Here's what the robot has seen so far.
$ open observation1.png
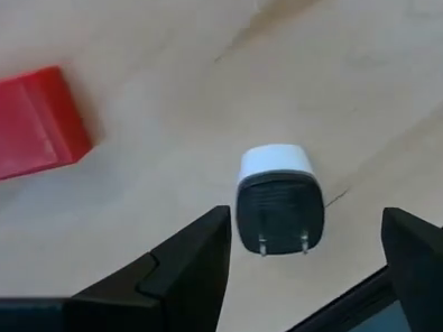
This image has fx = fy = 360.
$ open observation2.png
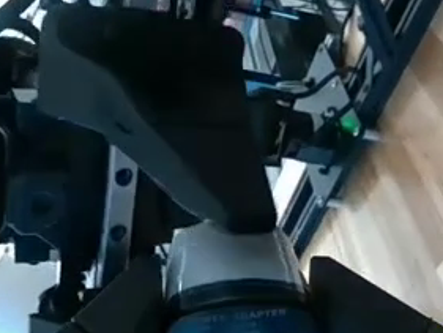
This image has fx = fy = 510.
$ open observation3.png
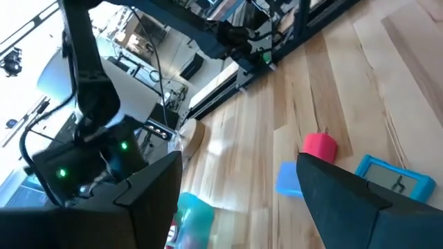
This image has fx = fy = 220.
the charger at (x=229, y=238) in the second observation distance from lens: 10.4 centimeters
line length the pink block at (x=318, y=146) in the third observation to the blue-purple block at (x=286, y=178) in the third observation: 6.3 centimeters
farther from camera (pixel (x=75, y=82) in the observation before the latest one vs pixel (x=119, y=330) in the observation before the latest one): pixel (x=75, y=82) in the observation before the latest one
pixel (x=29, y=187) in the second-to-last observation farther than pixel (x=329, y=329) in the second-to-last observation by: 8.9 centimeters
